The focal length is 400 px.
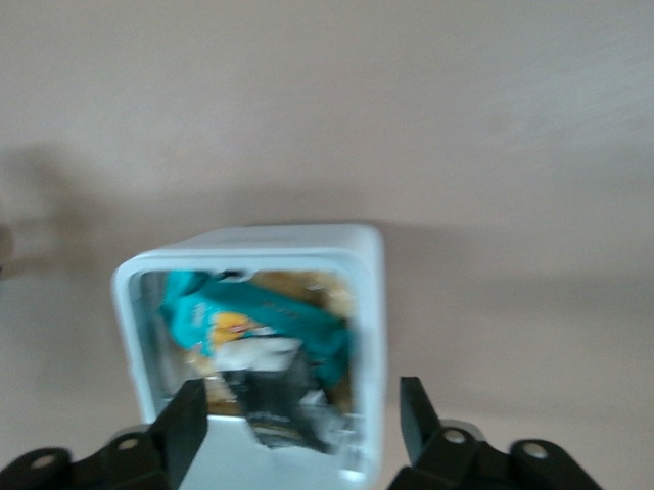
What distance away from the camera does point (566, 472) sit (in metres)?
0.09

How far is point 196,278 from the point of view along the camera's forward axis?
23.2 centimetres

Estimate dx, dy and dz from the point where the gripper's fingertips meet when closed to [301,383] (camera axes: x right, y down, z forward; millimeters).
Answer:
(-4, 14, 48)

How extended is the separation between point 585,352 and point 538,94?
0.20m

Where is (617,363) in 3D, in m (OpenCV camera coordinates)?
(0.220, 0.090, 0.299)

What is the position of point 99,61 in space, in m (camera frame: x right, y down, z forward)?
(-0.191, -0.154, 0.326)

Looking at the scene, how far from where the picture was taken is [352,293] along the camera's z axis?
203 millimetres

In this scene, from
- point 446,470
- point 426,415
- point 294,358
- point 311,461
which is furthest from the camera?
point 311,461

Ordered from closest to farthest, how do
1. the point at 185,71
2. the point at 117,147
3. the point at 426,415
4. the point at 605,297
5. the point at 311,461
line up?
the point at 426,415, the point at 311,461, the point at 605,297, the point at 185,71, the point at 117,147

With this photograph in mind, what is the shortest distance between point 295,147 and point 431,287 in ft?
0.50

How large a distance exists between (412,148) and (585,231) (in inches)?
5.39

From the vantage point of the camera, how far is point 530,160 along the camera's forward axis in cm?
27.7

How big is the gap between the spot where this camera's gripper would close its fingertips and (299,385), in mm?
49

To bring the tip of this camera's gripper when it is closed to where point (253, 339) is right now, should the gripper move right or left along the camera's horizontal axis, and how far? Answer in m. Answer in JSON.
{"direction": "left", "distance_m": 0.032}

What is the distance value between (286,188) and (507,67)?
0.18 m

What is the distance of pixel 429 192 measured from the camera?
0.30 m

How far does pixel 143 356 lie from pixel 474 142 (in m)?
0.27

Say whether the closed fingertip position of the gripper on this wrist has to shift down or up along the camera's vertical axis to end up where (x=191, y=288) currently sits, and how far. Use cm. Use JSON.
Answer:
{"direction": "up", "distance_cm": 3.5}

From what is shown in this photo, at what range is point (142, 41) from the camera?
314mm

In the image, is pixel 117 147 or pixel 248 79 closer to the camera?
pixel 248 79

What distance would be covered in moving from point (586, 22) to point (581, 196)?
0.11 meters

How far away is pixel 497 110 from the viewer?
273 millimetres

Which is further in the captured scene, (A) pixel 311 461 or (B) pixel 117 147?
(B) pixel 117 147

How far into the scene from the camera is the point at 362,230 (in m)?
0.30

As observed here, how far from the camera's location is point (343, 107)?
0.966ft

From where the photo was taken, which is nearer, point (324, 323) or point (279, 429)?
point (279, 429)

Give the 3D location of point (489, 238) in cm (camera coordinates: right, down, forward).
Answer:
(12.0, -0.6, 29.6)
